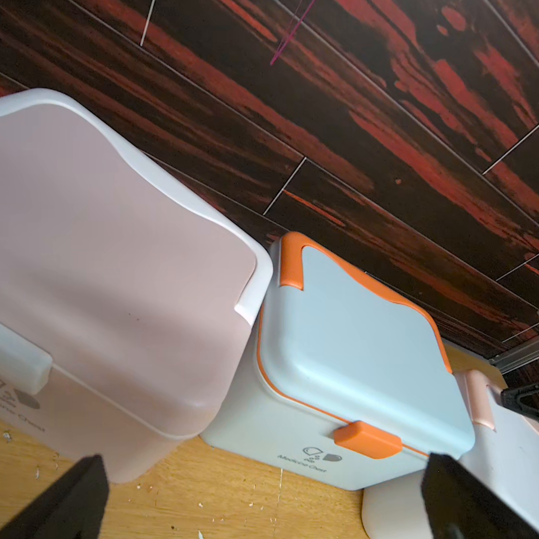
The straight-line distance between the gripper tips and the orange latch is 18.6 cm.
